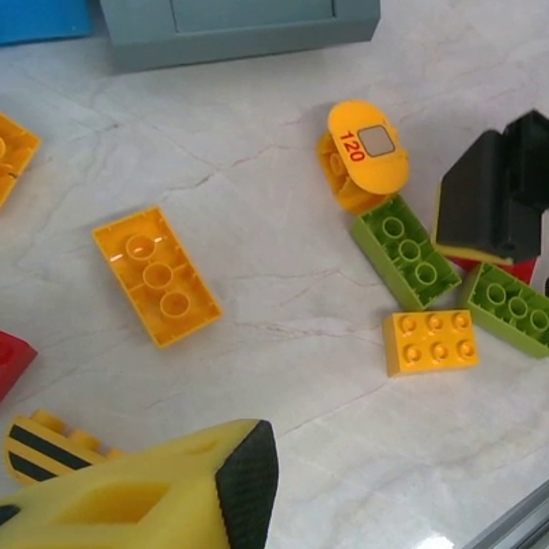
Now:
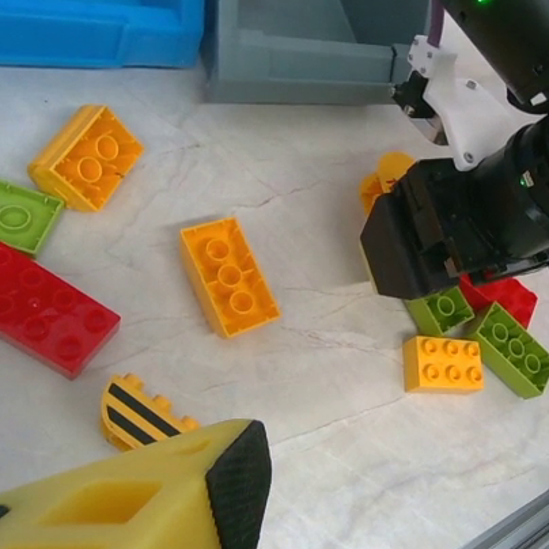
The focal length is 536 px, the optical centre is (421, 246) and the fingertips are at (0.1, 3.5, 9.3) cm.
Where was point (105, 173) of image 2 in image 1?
out of view
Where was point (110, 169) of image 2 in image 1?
[4, 169]
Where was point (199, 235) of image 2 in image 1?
[115, 233]
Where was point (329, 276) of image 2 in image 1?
[286, 256]
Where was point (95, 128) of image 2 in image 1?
out of view
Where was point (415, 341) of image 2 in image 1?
[392, 320]
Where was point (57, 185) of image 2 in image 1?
out of view
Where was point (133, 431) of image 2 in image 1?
[40, 476]
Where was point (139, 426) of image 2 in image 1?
[48, 469]
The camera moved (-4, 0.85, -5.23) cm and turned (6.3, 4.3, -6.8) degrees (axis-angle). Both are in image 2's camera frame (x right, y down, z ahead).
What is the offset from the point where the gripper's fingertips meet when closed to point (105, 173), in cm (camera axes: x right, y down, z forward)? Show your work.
Same point in image 1: out of view, so can't triangulate
Depth by eye ~ 27.6 cm
Right of the camera ~ -16.5 cm
Down from the camera ~ -3.8 cm
Offset = (right, down, depth) - fingertips = (-16.5, -3.8, 27.6) - (0.1, 3.5, 9.3) = (-16.6, -7.3, 18.3) cm
Is that point where the fingertips would close? no
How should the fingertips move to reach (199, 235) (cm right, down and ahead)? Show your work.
Same point in image 1: (115, 233)
Lens distortion: small
Corrected for the turn = (115, 233) rotated by (-6.3, -4.3, 6.8) degrees = (60, 252)
Shift in x = 60 - 199 = -139 px
Pixels from centre = 60 - 421 = -361 px
Depth = (focal length * move right - pixels from centre * move ahead) / shift = (536 * (-4) - (-361) * (-5.23)) / (-139) = (-2144 - 1888.03) / (-139) = -4032.03 / (-139) = 29.0 cm
Right of the camera = (x - centre x) * depth / focal length = (199 - 421) * 29.0 / 536 = -12.0 cm
Down from the camera = (y - centre y) * depth / focal length = (235 - 246) * 29.0 / 536 = -0.6 cm
Offset = (right, down, depth) - fingertips = (-12.0, -0.6, 29.0) - (0.1, 3.5, 9.3) = (-12.1, -4.1, 19.7) cm
Is that point where the fingertips would close? no
